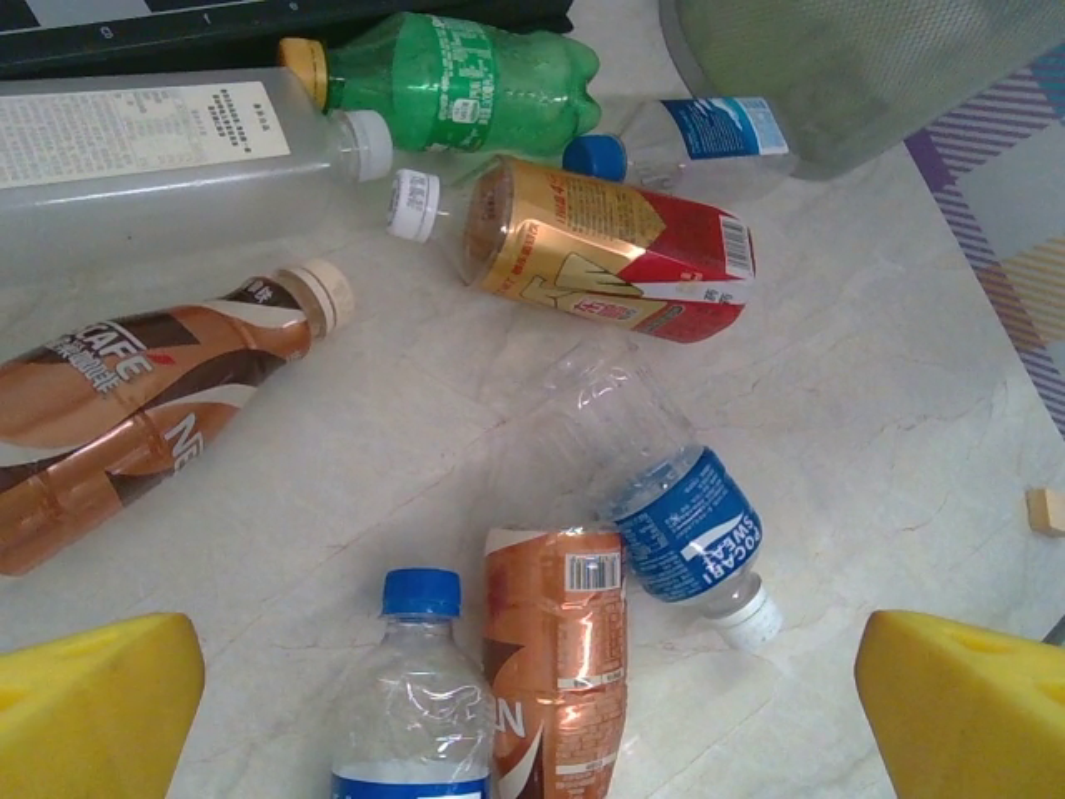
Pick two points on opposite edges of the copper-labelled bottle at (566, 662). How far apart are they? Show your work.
True size ≈ 5.5 cm
Edge pixels: (483, 662), (626, 662)
Size in the image = 626 − 483 = 143 px
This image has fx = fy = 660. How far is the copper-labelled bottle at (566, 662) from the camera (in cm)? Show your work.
Depth = focal length × true size / size in the image = 660 × 5.5 / 143 = 25.4 cm
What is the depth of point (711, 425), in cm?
37.7
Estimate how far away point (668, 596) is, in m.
0.290
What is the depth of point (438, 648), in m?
0.236
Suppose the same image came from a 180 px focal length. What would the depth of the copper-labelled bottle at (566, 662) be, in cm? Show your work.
Depth = focal length × true size / size in the image = 180 × 5.5 / 143 = 6.9 cm
